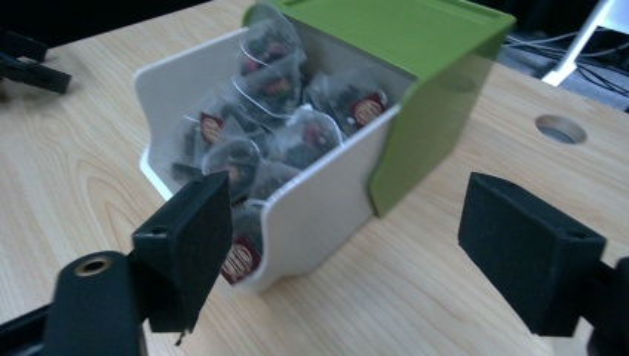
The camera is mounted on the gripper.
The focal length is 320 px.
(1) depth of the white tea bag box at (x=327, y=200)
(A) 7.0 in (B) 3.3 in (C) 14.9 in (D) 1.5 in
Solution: A
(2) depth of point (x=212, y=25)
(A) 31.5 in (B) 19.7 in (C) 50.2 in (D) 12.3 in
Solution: B
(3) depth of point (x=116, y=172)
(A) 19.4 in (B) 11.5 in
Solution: B
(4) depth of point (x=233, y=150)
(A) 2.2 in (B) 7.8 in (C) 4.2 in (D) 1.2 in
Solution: B
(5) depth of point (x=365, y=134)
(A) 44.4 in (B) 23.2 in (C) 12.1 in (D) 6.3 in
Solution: D
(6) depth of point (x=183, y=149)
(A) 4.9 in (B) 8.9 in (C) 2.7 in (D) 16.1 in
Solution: B
